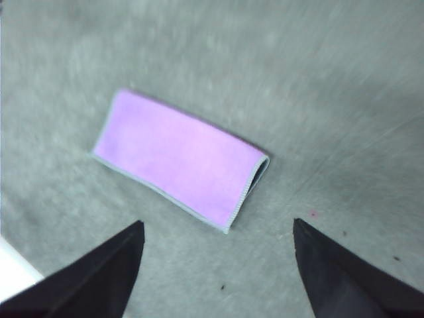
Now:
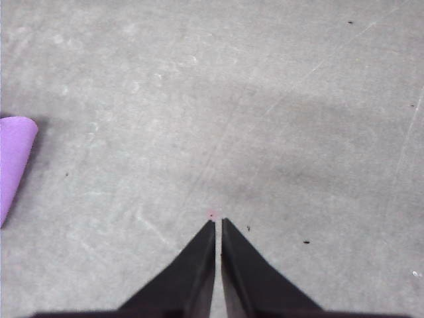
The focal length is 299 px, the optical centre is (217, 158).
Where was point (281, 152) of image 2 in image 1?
[390, 173]
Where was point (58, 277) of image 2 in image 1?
[186, 230]
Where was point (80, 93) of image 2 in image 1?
[220, 91]
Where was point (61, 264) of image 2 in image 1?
[189, 221]
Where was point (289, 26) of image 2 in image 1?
out of view
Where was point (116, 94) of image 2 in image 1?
[248, 97]
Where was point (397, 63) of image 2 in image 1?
out of view
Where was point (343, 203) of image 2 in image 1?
out of view
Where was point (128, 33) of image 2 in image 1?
[266, 44]
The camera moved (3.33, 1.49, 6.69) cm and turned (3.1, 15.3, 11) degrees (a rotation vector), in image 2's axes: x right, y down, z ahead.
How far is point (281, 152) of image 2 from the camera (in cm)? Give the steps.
Match in image 1: (390, 173)
Lens distortion: small
Corrected for the turn = (390, 173) rotated by (-3.1, -15.3, -11) degrees = (297, 164)
Disparity in x = 297 - 281 = 16 px
Pixels from centre = 297 - 217 = 80 px
Depth = (focal length * move right - pixels from centre * move ahead) / disparity = (299 * 3.33 - 80 * 6.69) / 16 = (995.67 - 535.2) / 16 = 460.47 / 16 = 28.8 cm
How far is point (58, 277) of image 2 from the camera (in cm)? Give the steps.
Match in image 1: (186, 230)
Lens distortion: small
Corrected for the turn = (186, 230) rotated by (-3.1, -15.3, -11) degrees = (118, 265)
Disparity in x = 118 - 58 = 60 px
Pixels from centre = 118 - 217 = -99 px
Depth = (focal length * move right - pixels from centre * move ahead) / disparity = (299 * 3.33 - (-99) * 6.69) / 60 = (995.67 - (-662.31)) / 60 = 1657.98 / 60 = 27.6 cm
